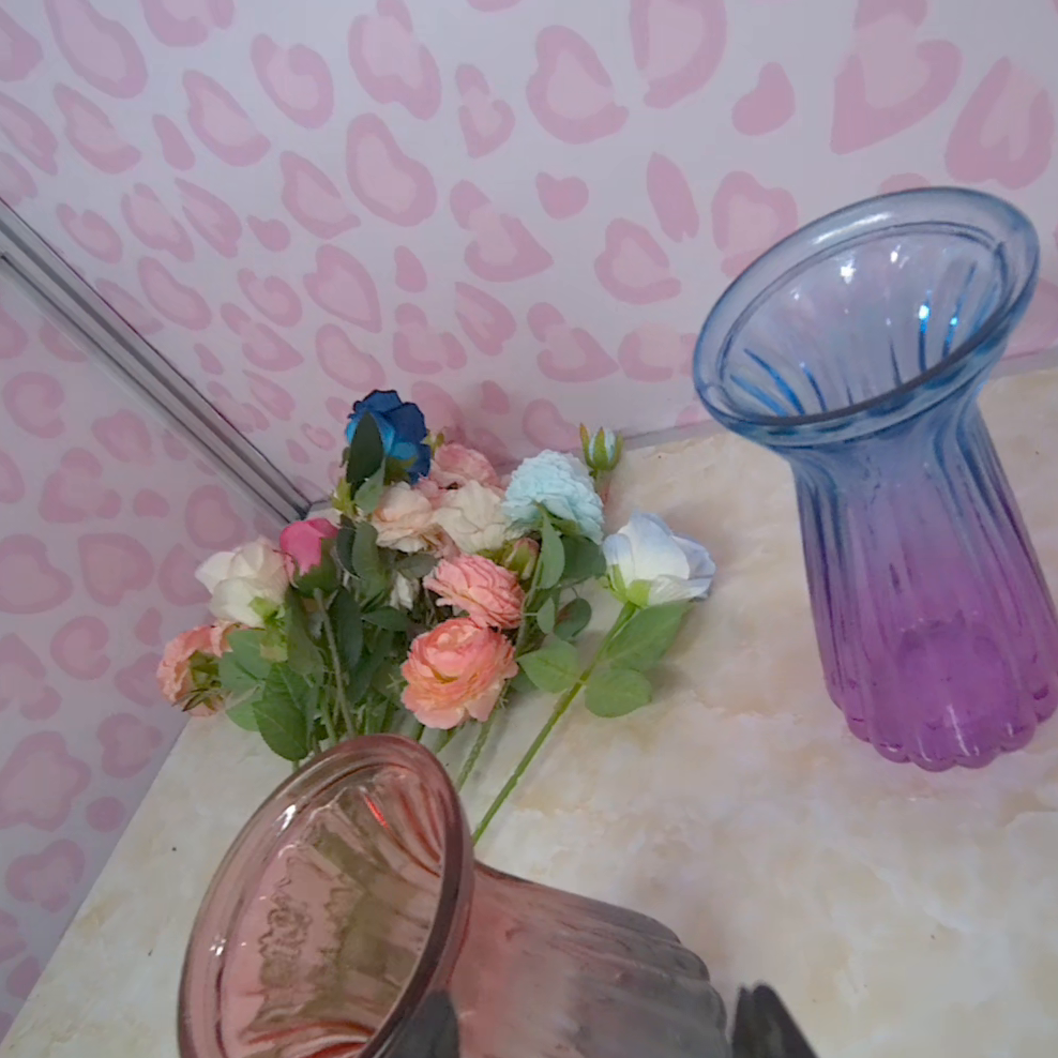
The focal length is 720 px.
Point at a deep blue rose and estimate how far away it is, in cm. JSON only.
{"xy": [401, 421], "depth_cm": 55.3}
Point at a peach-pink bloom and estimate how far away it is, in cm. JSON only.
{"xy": [301, 542], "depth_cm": 55.8}
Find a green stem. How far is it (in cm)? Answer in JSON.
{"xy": [572, 693], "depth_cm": 46.7}
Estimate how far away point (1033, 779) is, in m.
0.326
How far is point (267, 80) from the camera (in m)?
0.498
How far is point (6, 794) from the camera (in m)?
0.671
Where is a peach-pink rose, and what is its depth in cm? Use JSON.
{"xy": [458, 666], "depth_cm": 46.1}
